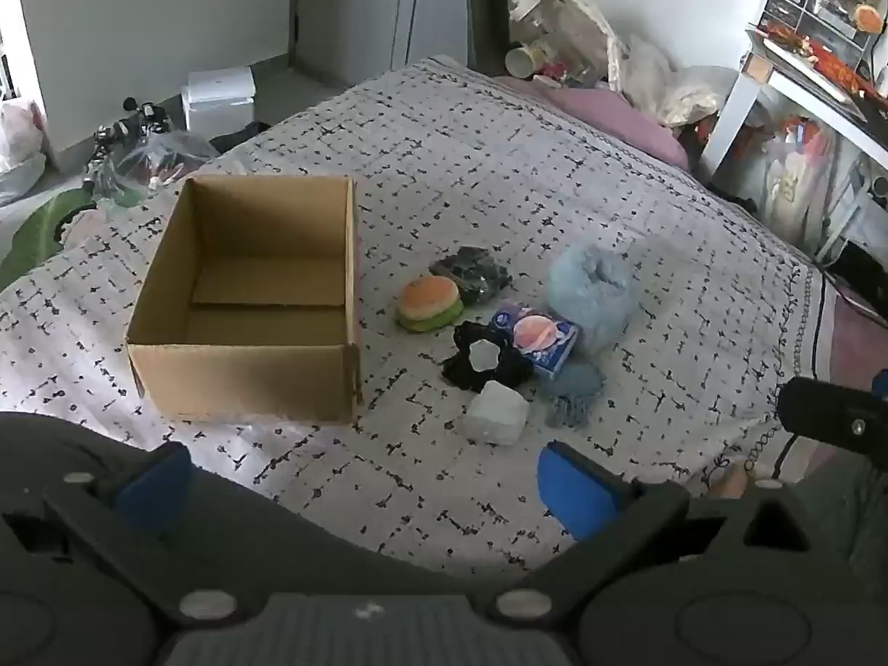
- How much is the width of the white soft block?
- Approximately 4.6 cm
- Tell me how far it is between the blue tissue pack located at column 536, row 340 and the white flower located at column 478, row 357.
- Approximately 5.1 cm
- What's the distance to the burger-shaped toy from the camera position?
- Approximately 45.2 cm
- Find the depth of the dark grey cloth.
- Approximately 47.4 cm
